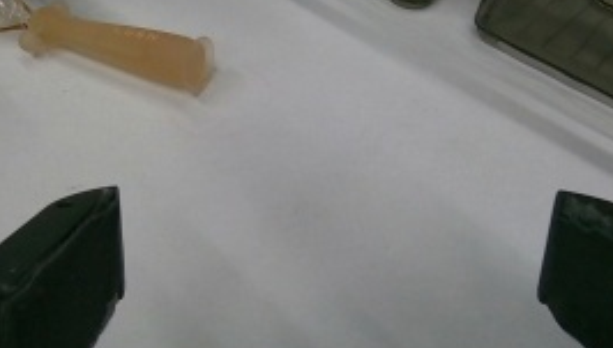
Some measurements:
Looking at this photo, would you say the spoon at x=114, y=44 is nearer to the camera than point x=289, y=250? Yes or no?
No.
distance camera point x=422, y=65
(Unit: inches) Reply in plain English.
Point x=422, y=65 is at a depth of 7.7 in.
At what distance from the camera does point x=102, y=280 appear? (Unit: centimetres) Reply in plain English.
The camera is separated from point x=102, y=280 by 7.7 cm.
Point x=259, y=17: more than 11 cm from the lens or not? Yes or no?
Yes.
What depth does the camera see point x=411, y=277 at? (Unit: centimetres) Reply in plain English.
The depth of point x=411, y=277 is 14.1 cm.
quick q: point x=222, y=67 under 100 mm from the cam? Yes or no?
No.
